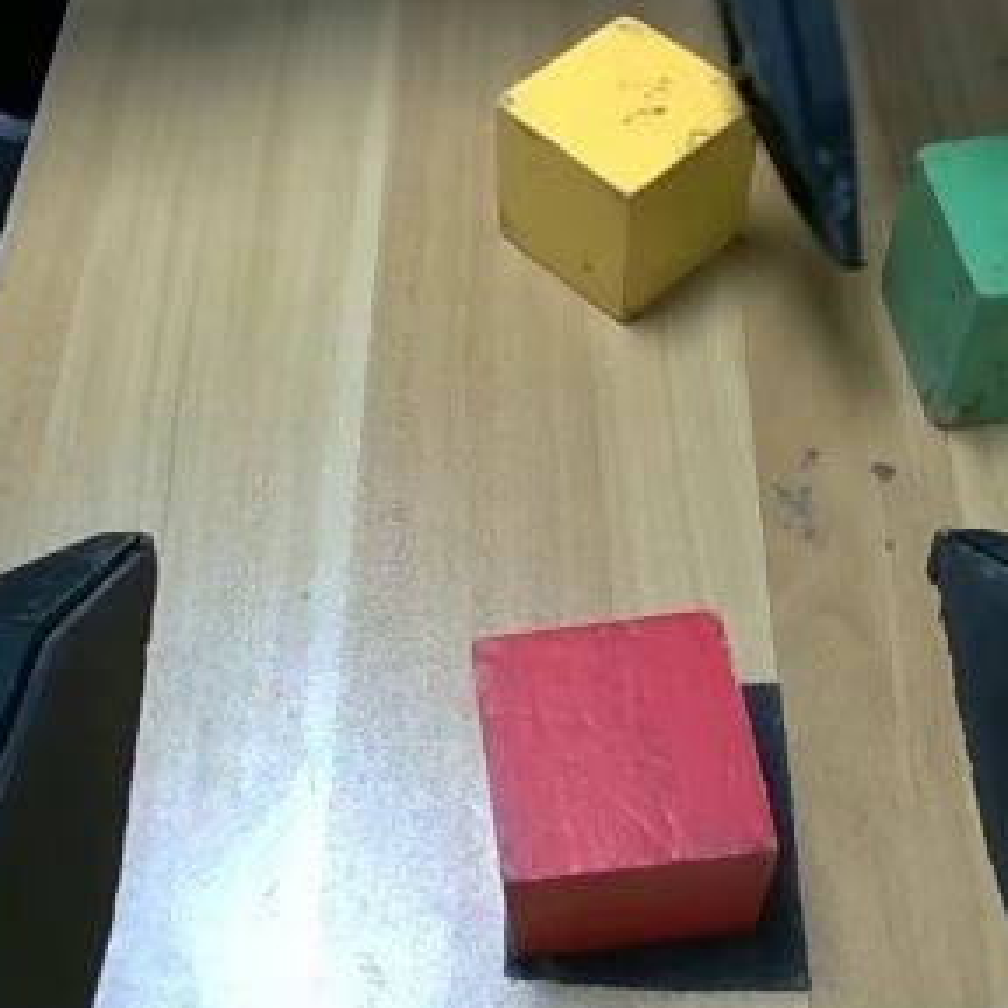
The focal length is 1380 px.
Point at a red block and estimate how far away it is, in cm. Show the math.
Position in the image: (624, 775)
Edges: (608, 622), (650, 942)
Apparent size = √((650 - 608)² + (942 - 622)²) = 323 px
Real size ≈ 5.0 cm
Distance from the camera = focal length · real size / apparent size = 1380 · 5.0 / 323 = 21.4 cm
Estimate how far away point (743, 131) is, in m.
0.273
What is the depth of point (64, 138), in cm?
34.1
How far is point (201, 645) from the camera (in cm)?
25.7
